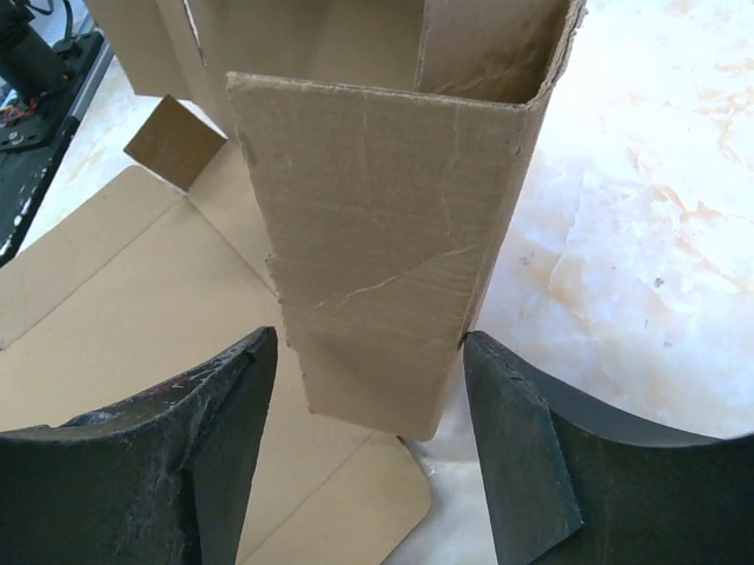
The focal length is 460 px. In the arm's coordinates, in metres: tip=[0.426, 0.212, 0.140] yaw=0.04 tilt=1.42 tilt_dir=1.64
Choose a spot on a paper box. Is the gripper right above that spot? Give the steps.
Paper box: at (145, 283)
Going straight down, the gripper lands at: (375, 365)
Error right in the image ≈ -0.207 m
Error up in the image ≈ 0.128 m
Image right, in the arm's axes = (cos(yaw), sin(yaw)) = (cos(0.04), sin(0.04)) = (0.999, 0.040)
Image up, in the arm's axes = (-sin(yaw), cos(yaw)) = (-0.040, 0.999)
Move = error right × image right + error up × image up = -0.207 × (0.999, 0.040) + 0.128 × (-0.040, 0.999) = (-0.212, 0.120) m
New position = tip + move = (0.426, 0.212) + (-0.212, 0.120) = (0.214, 0.332) m
Distance to move = √((-0.212)² + 0.120²) = 0.244 m
Lined up (within 0.02 m)? 0.244 ≥ 0.02, so no
